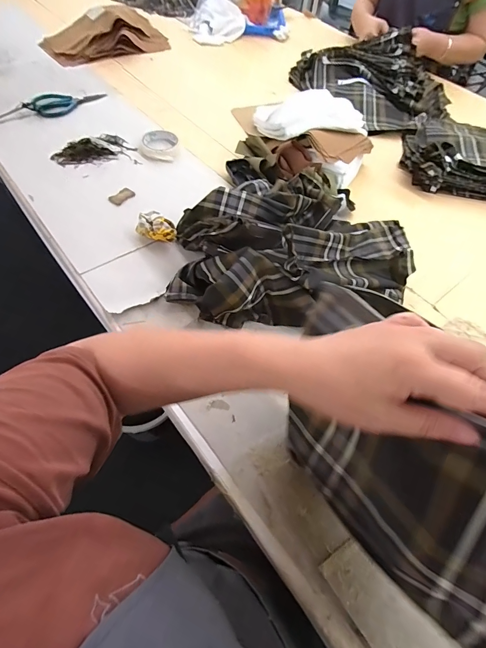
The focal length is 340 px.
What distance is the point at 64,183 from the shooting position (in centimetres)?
69.9

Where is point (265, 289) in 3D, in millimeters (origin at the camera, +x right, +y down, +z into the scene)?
(35, -52, 513)

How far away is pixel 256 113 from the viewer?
2.802 ft

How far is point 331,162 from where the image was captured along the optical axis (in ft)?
2.24

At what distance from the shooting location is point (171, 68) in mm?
1037

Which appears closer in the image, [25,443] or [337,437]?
[25,443]

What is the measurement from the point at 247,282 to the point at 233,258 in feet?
0.14

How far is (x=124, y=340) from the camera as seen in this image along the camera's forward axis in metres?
0.32

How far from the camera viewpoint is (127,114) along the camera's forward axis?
0.87 m

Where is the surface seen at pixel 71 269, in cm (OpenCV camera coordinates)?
(-28.7, -9.2, 56.4)

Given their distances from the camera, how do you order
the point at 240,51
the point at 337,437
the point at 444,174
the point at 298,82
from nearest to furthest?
1. the point at 337,437
2. the point at 444,174
3. the point at 298,82
4. the point at 240,51

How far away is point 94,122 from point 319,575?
101.0 cm

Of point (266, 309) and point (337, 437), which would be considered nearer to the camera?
point (337, 437)

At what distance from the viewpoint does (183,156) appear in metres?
0.78

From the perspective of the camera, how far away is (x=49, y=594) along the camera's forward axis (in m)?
0.18

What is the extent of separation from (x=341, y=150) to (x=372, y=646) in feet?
2.54

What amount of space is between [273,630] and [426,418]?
29.8cm

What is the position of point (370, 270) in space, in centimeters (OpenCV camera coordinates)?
(21.9, -9.3, 58.0)

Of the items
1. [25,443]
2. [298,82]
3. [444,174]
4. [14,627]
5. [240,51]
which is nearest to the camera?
[14,627]

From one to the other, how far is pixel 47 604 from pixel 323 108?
85.2cm

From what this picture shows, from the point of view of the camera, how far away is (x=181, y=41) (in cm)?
115.2

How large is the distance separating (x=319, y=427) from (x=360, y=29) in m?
1.30

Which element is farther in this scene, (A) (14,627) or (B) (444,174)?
(B) (444,174)
